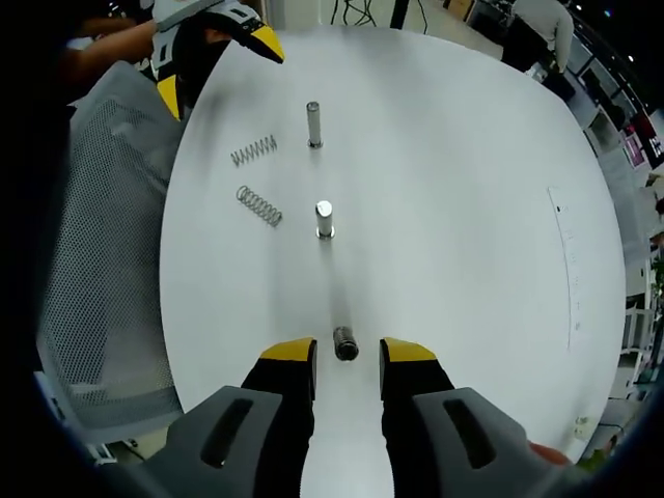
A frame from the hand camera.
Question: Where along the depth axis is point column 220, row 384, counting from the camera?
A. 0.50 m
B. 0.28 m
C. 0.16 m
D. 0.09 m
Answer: C

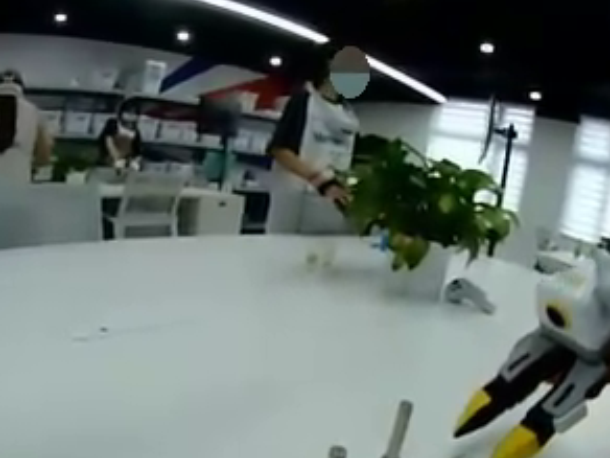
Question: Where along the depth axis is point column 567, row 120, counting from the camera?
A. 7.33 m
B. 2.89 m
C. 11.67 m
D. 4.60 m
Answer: D

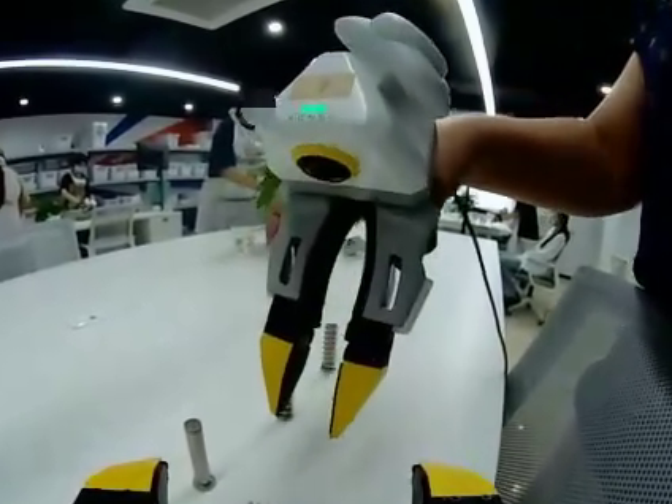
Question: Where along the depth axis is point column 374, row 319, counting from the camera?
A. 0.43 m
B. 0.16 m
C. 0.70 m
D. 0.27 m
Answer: B

